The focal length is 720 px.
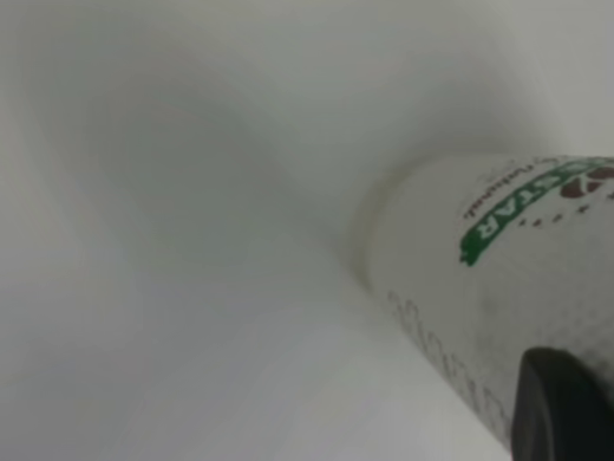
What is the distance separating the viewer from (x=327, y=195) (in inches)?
9.67

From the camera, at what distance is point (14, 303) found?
236 mm

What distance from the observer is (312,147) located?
244 millimetres

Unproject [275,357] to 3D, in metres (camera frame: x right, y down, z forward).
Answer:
(-0.011, 0.044, 0.248)

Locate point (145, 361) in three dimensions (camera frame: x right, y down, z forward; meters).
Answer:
(-0.054, 0.044, 0.243)

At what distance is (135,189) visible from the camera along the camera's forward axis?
0.780ft

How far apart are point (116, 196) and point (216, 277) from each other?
4.2 cm

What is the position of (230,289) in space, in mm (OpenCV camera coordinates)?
(-26, 20, 245)

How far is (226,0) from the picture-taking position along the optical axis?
236 mm

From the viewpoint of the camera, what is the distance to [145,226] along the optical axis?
0.239m

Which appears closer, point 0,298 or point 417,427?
point 0,298

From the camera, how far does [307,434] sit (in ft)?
0.827

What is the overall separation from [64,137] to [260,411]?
0.112m

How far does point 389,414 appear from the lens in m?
0.255

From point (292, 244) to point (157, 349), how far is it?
57mm

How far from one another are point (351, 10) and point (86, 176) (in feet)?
0.336

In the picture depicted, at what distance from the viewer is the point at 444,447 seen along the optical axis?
0.259 metres

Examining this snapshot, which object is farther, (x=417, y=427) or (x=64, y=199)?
(x=417, y=427)

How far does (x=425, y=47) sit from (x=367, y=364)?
0.111 m

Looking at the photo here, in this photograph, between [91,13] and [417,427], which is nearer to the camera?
[91,13]

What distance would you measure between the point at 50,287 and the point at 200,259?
4.9cm
